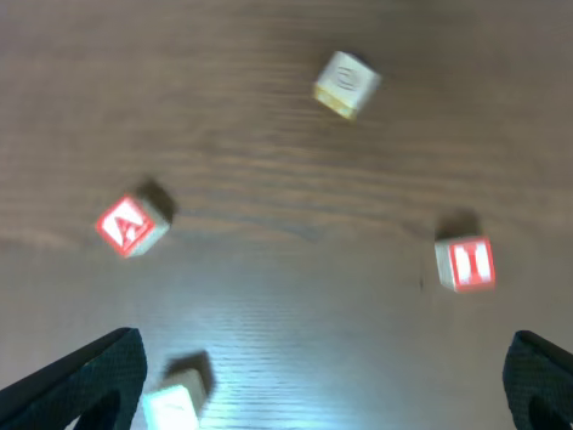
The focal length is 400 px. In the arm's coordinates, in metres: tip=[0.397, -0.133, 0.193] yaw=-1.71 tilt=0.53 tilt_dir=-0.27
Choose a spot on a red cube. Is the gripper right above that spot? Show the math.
Red cube: pixel (132, 225)
Going straight down, the gripper lands at: (298, 274)
Offset right in the picture ≈ -0.112 m
Offset up in the picture ≈ 0.035 m
Picture right, in the arm's axes = (cos(yaw), sin(yaw)) = (cos(-1.71), sin(-1.71)) = (-0.139, -0.990)
Picture up, in the arm's axes = (-sin(yaw), cos(yaw)) = (0.990, -0.139)
Move = offset right * picture right + offset up * picture up = -0.112 * (-0.139, -0.990) + 0.035 * (0.990, -0.139) = (0.050, 0.106) m
Goal = tip + move = (0.397, -0.133) + (0.050, 0.106) = (0.447, -0.027) m
Distance to move = sqrt(0.050^2 + 0.106^2) = 0.117 m
Lined up (within 0.02 m)? 0.117 >= 0.02, so no
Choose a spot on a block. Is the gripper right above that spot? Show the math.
Block: pixel (346, 84)
Going straight down, the gripper lands at: (298, 274)
Offset right in the picture ≈ 0.030 m
Offset up in the picture ≈ 0.134 m
Picture right, in the arm's axes = (cos(yaw), sin(yaw)) = (cos(-1.71), sin(-1.71)) = (-0.139, -0.990)
Picture up, in the arm's axes = (-sin(yaw), cos(yaw)) = (0.990, -0.139)
Move = offset right * picture right + offset up * picture up = 0.030 * (-0.139, -0.990) + 0.134 * (0.990, -0.139) = (0.128, -0.048) m
Goal = tip + move = (0.397, -0.133) + (0.128, -0.048) = (0.525, -0.181) m
Distance to move = sqrt(0.128^2 + (-0.048)^2) = 0.137 m
Lined up (within 0.02 m)? 0.137 >= 0.02, so no
